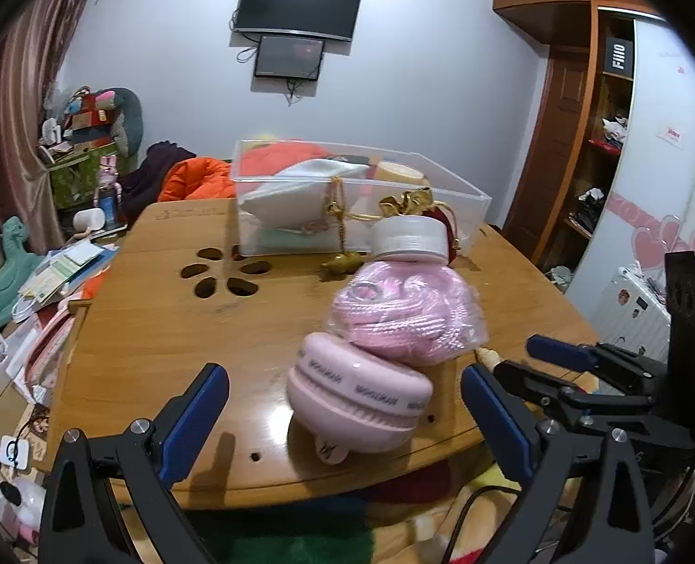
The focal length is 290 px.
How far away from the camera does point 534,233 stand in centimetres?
201.9

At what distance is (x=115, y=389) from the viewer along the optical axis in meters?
0.115

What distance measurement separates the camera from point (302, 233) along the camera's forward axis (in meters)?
0.241

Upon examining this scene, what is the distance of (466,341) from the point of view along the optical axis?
0.414ft

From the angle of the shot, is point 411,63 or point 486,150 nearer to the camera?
point 411,63

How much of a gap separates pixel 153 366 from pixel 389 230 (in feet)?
0.612

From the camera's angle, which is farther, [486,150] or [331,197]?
[486,150]

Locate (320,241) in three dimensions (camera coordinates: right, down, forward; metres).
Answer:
(-0.024, -0.037, 0.253)

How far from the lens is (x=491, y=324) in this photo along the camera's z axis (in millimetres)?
225

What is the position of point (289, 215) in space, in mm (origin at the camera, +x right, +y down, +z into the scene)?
(-47, -54, 225)

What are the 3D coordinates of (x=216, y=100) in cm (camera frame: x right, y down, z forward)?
(-81.6, -113.4, 138.2)

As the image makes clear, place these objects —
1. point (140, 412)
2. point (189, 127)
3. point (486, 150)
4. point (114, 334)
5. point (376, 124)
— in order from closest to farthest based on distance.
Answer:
point (140, 412) < point (114, 334) < point (189, 127) < point (376, 124) < point (486, 150)

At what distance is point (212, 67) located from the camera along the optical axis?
4.051 feet

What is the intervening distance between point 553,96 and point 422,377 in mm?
2726

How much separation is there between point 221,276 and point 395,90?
195.3 cm

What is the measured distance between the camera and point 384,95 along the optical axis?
161.6cm

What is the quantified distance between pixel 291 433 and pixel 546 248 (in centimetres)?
171.0

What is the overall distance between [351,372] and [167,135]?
2.001 meters

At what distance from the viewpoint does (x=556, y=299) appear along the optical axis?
0.958 ft

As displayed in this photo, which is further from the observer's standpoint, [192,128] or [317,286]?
[192,128]

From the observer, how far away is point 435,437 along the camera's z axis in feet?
0.447

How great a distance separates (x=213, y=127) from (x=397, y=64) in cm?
127.6

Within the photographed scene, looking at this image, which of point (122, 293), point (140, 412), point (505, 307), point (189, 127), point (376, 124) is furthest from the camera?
point (376, 124)
